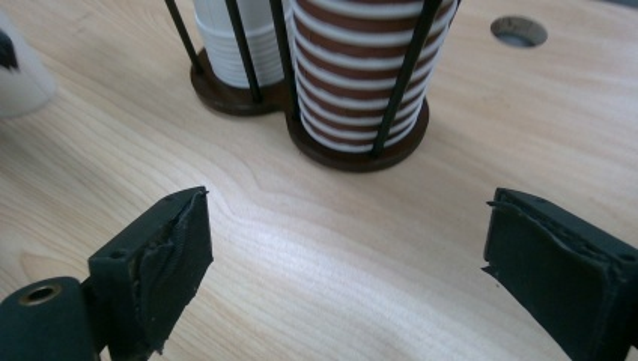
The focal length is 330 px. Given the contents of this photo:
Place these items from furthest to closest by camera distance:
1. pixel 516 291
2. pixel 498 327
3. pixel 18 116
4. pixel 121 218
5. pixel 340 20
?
pixel 18 116 > pixel 121 218 > pixel 498 327 > pixel 340 20 > pixel 516 291

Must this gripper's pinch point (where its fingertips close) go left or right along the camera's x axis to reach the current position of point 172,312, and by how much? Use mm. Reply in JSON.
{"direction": "left", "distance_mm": 41}

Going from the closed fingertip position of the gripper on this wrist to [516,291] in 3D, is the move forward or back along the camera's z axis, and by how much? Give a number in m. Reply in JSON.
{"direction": "back", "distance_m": 0.030}

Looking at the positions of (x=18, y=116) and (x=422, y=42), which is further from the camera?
(x=18, y=116)

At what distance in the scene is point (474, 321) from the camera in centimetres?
17.5

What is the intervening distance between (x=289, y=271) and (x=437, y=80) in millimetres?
196

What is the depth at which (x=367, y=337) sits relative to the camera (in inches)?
6.85

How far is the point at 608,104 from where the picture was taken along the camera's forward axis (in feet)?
0.817

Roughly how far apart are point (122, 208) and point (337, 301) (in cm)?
15.9

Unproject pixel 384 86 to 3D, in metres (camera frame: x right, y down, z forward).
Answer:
(0.035, -0.049, 0.173)

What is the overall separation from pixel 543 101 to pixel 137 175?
0.315 metres

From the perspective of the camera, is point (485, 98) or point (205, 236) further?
point (485, 98)

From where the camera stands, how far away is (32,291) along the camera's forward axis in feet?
0.188

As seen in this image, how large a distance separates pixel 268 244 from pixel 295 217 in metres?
0.024

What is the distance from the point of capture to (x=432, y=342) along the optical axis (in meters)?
0.171

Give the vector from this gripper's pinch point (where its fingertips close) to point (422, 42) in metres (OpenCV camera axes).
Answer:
(0.038, -0.068, 0.035)

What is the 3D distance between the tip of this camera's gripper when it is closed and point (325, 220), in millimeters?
100

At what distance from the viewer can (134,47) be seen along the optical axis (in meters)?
0.320

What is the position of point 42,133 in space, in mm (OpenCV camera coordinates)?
(-227, -39, 267)

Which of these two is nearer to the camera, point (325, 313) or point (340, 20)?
point (340, 20)

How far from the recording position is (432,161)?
0.755 ft

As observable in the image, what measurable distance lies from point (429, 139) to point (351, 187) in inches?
2.81

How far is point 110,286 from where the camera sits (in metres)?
0.058

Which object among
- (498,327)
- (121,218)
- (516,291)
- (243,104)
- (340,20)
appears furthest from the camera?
(243,104)

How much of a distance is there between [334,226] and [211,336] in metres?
0.094

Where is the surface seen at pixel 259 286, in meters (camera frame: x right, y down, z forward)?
(-0.034, 0.062, 0.191)

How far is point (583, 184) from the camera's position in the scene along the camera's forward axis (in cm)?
21.4
